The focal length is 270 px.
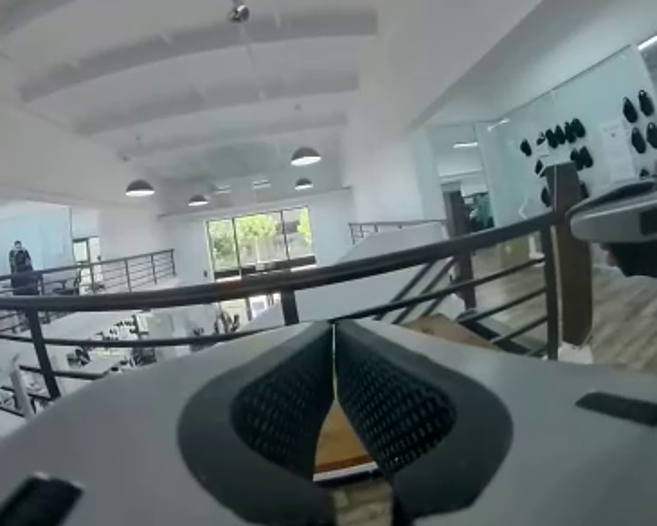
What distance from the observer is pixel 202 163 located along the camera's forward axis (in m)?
5.679

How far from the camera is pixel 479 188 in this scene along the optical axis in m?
3.943

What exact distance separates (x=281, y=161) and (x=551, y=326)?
5944mm

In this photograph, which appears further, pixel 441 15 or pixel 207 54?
pixel 207 54

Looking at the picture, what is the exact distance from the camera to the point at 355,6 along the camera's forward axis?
2.358 m

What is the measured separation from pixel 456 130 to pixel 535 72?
1.476m

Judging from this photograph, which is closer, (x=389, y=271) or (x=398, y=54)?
(x=389, y=271)

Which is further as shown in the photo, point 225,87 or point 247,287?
point 225,87

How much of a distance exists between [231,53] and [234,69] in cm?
38.9

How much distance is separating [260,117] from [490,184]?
434.1 centimetres

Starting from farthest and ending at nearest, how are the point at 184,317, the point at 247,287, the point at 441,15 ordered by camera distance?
the point at 184,317 → the point at 441,15 → the point at 247,287

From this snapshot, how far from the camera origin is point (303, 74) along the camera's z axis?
359.0 centimetres

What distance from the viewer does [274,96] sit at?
4.016 m

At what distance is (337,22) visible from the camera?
8.560 feet

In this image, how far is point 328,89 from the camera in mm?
3977

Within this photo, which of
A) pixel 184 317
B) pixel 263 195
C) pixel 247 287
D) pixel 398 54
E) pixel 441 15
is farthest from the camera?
pixel 184 317

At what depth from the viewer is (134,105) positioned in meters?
3.378

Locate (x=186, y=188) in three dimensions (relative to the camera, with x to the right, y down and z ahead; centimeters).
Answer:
(-350.4, -169.2, 603.8)

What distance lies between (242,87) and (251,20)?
1440 millimetres

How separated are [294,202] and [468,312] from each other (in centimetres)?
471.8

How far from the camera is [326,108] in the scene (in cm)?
472.9

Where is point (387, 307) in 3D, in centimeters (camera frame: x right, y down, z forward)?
(26.3, 20.2, 123.7)

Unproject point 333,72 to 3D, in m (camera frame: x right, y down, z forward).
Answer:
(0.095, -3.043, 3.685)
